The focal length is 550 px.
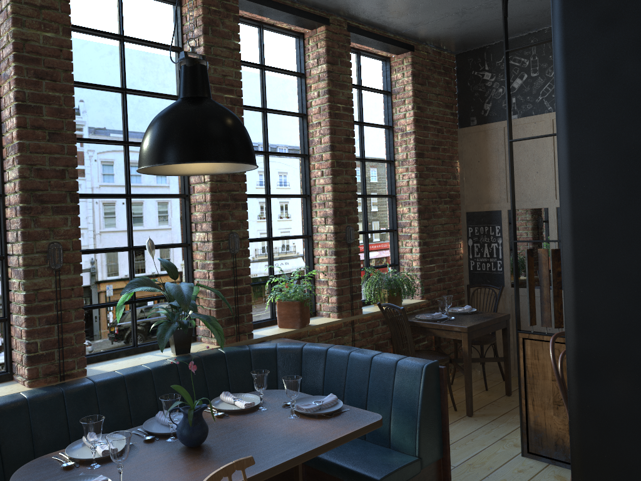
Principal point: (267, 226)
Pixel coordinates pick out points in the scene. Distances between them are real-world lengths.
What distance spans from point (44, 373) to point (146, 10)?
2387 millimetres

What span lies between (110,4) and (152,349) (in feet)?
7.35

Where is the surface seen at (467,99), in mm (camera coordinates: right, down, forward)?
(2074, -1313, 5735)

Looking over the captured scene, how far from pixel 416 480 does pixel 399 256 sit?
9.31 feet

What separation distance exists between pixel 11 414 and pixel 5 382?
0.43 meters

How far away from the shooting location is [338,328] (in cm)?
447

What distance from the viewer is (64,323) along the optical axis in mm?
3001

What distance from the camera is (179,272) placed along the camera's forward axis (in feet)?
12.6

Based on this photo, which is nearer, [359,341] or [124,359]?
[124,359]

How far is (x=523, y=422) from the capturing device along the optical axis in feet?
11.9

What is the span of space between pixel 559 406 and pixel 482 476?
0.66m

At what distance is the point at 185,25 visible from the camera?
3.82 metres

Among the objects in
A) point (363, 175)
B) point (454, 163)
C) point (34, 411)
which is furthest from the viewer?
point (454, 163)

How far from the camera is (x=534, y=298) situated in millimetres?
3592

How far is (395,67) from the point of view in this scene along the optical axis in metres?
5.44

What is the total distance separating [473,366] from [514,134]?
2395 mm

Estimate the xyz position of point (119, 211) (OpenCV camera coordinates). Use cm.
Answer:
(-96, -10, 354)

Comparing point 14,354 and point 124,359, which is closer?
point 14,354

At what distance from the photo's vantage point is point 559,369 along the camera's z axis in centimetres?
300

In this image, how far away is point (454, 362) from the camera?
4792 mm

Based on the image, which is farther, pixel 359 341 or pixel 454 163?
pixel 454 163

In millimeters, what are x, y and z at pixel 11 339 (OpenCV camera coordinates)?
(-1408, 620, 3032)

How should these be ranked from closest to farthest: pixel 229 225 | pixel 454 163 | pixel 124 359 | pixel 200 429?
pixel 200 429 → pixel 124 359 → pixel 229 225 → pixel 454 163
